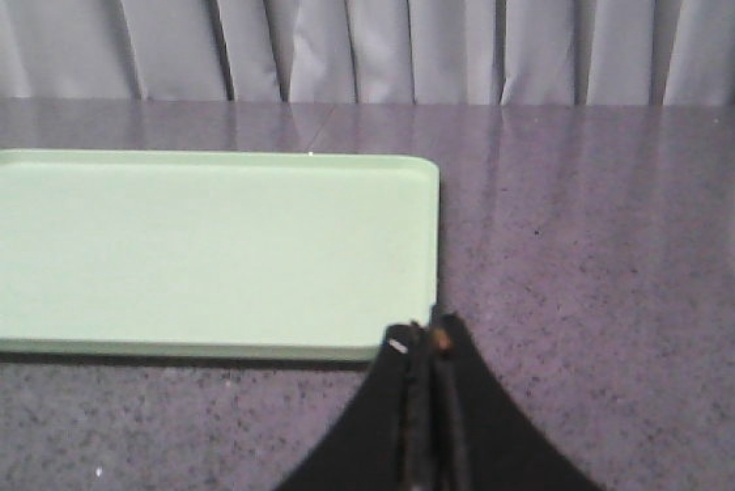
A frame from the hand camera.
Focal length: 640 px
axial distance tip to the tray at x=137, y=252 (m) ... 0.25
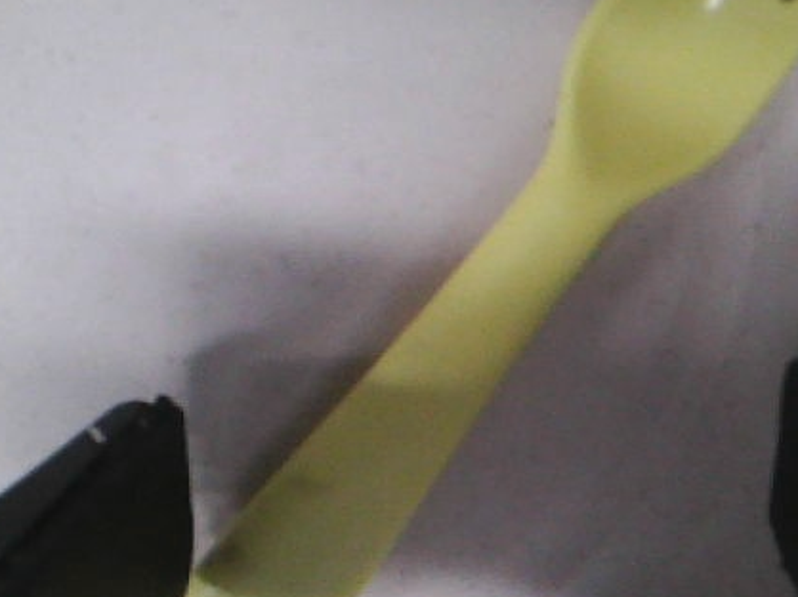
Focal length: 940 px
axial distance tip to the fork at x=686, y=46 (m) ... 0.02
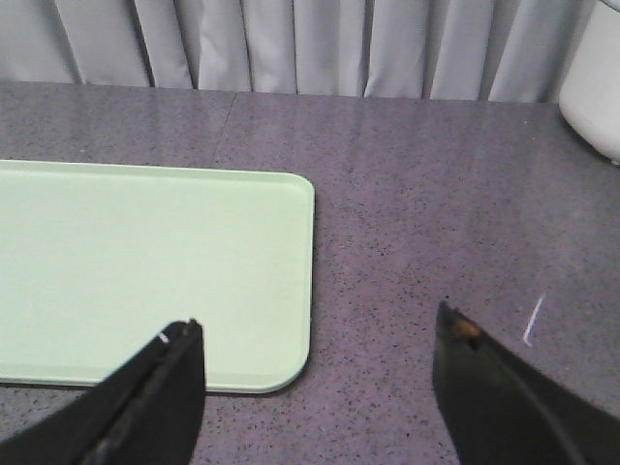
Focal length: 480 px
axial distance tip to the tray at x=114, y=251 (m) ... 0.29
